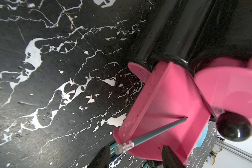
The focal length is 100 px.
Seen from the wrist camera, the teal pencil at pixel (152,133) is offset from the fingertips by two centimetres to the right.
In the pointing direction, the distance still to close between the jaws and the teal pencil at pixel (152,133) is three centimetres.
